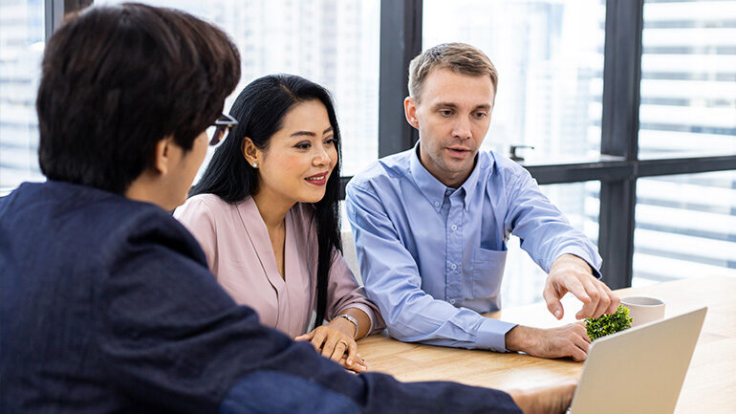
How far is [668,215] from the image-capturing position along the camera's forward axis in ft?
13.5

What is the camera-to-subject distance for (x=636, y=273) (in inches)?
165

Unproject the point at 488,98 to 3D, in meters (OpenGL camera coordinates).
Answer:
(0.34, 0.31, -2.12)

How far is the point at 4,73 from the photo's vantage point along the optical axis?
7.25 feet

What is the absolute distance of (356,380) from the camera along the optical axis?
899 millimetres

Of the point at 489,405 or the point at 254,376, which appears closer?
the point at 254,376

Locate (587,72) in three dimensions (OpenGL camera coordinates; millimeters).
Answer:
(1069, 657, -3688)

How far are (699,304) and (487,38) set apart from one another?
1571mm

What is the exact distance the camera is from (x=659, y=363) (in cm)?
114

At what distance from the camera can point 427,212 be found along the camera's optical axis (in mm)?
2113

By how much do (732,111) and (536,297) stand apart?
165 centimetres

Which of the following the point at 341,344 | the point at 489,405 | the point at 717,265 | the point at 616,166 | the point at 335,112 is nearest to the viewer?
the point at 489,405

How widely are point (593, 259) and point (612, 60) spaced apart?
6.86ft

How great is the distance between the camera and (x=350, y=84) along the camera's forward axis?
292cm

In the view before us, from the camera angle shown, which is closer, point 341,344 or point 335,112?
point 341,344

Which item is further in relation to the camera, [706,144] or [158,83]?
[706,144]

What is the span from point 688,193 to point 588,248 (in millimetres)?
2653

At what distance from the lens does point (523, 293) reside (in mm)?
3689

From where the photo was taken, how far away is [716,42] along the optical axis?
4125 millimetres

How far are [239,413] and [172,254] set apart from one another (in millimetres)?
188

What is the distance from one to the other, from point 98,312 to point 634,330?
2.28 feet

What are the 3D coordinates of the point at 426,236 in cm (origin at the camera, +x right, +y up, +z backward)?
(16, -8, -209)

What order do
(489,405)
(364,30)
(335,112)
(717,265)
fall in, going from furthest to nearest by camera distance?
(717,265) > (364,30) > (335,112) > (489,405)
